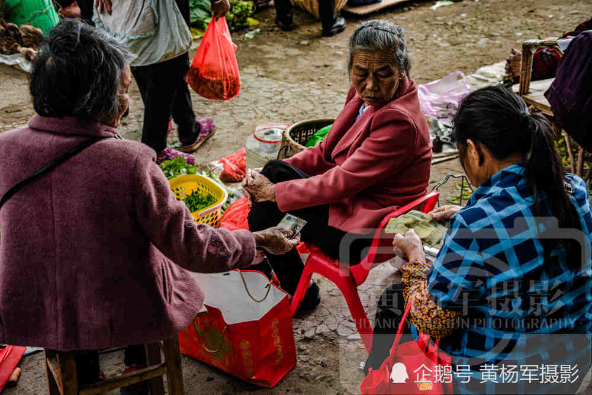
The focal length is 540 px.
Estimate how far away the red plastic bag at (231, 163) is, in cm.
408.2
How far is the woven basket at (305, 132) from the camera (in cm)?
347.1
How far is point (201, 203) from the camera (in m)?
3.13
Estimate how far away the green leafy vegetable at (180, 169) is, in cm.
350.2
